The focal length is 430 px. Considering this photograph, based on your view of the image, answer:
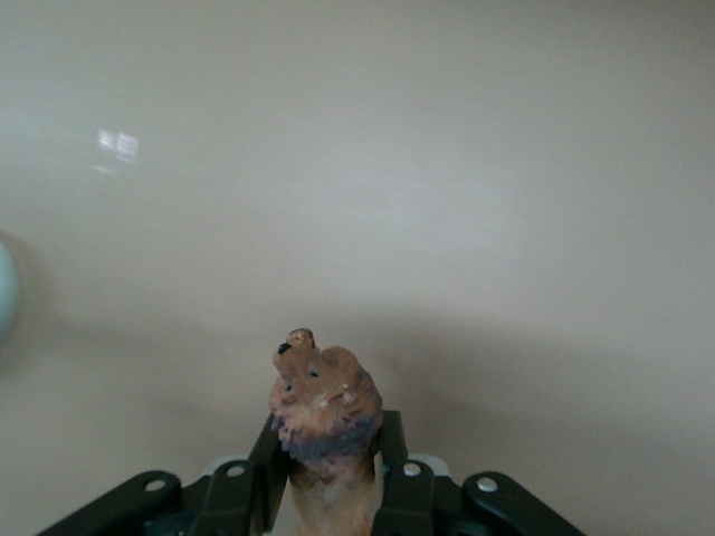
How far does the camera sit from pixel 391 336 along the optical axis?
29.6cm

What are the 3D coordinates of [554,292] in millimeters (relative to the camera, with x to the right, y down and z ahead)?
(126, 12, 280)

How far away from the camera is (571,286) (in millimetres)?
278

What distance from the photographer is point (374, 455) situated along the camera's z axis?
14.7 cm

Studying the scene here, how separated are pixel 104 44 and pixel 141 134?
0.07m

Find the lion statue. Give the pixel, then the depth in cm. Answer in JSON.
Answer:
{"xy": [325, 419], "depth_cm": 13.2}

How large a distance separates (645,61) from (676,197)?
0.285 feet

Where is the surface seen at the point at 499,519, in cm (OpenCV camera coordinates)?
(3.1, 5.5, 9.6)

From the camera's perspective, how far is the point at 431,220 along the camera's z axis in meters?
0.29

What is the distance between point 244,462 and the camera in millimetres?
120

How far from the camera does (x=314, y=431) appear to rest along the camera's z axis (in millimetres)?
131

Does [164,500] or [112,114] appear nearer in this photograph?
[164,500]

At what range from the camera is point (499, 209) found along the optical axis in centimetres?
28.4

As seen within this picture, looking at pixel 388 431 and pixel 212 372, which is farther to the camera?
pixel 212 372

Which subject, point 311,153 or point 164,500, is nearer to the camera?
point 164,500

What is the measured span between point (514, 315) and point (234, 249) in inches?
7.84

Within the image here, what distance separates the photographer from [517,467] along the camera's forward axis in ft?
0.94

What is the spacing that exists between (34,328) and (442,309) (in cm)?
31.6
